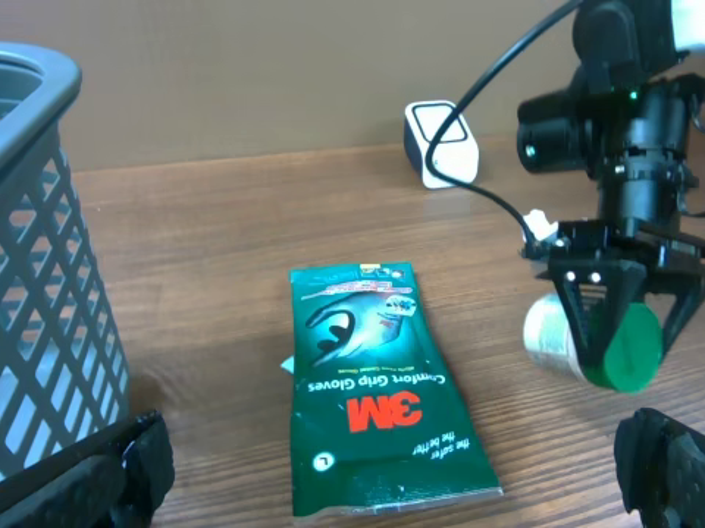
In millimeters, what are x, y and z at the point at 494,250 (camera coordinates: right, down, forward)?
(181, -18, 594)

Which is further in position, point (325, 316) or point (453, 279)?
point (453, 279)

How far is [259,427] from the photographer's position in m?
0.416

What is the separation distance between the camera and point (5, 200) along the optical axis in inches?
8.32

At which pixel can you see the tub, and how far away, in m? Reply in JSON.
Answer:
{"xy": [636, 352], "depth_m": 0.317}

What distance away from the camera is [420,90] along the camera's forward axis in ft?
2.500

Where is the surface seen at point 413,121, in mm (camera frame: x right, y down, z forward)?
(92, -212, 702)

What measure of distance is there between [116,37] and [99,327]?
0.457 m

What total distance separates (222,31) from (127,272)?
0.341 metres

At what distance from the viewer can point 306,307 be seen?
476 mm

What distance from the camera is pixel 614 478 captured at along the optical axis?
14.47 inches

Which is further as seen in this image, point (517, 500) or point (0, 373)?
point (517, 500)

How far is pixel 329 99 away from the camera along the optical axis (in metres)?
0.743

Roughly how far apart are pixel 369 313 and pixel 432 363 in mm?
83

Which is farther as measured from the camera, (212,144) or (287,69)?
(212,144)

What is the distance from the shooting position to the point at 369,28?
26.99 inches

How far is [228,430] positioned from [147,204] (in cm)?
38.2

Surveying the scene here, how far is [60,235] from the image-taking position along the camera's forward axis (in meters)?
0.290
